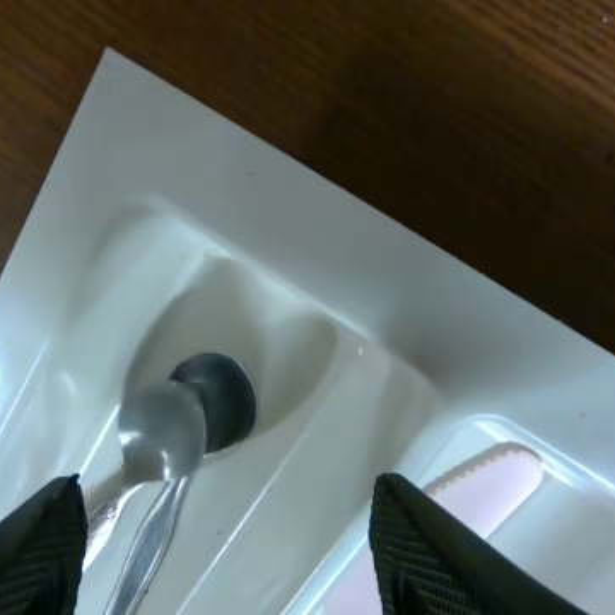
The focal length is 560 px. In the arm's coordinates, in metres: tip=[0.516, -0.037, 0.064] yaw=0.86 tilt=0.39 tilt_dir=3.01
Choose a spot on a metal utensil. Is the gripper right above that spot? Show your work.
Metal utensil: at (171, 434)
Where the gripper would land: (281, 393)
Offset right in the image: about -0.024 m
Offset up in the image: about -0.004 m
Image right, in the arm's axes = (cos(yaw), sin(yaw)) = (cos(0.86), sin(0.86)) = (0.652, 0.758)
Image up, in the arm's axes = (-sin(yaw), cos(yaw)) = (-0.758, 0.652)
Move = offset right * image right + offset up * image up = -0.024 * (0.652, 0.758) + (-0.004) * (-0.758, 0.652) = (-0.013, -0.021) m
New position = tip + move = (0.516, -0.037) + (-0.013, -0.021) = (0.503, -0.058) m
Length of the move = sqrt((-0.013)^2 + (-0.021)^2) = 0.025 m
Lined up (within 0.02 m)? 0.025 >= 0.02, so no
